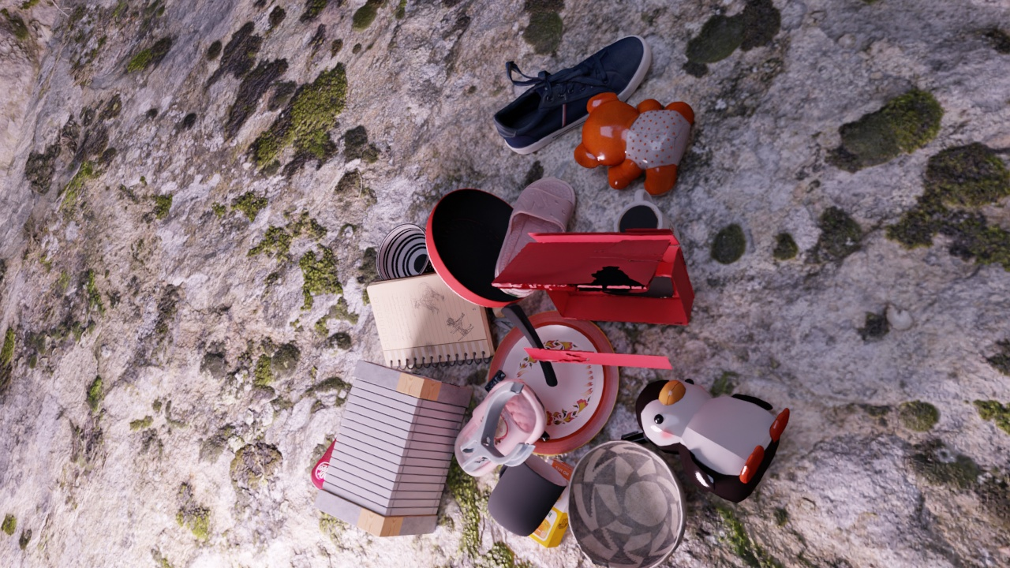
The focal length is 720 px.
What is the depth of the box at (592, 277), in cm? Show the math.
Edge pixels: (491, 282), (694, 292)
Real size parallel to the image plane ≈ 28.0 cm
Size in the image = √((694 - 491)² + (292 - 282)²) = 203 px
Distance = focal length × real size / size in the image = 720 × 28.0 / 203 = 99.3 cm
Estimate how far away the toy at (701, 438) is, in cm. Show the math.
Edge pixels: (635, 406), (773, 460)
Real size parallel to the image plane ≈ 20.0 cm
Size in the image = √((773 - 635)² + (460 - 406)²) = 148 px
Distance = focal length × real size / size in the image = 720 × 20.0 / 148 = 97.3 cm
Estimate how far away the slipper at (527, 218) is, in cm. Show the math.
Edge pixels: (555, 178), (509, 294)
Real size parallel to the image plane ≈ 20.1 cm
Size in the image = √((555 - 509)² + (294 - 178)²) = 125 px
Distance = focal length × real size / size in the image = 720 × 20.1 / 125 = 115.8 cm
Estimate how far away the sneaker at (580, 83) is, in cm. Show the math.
Edge pixels: (494, 115), (640, 83)
Real size parallel to the image plane ≈ 25.4 cm
Size in the image = √((640 - 494)² + (115 - 83)²) = 149 px
Distance = focal length × real size / size in the image = 720 × 25.4 / 149 = 122.7 cm
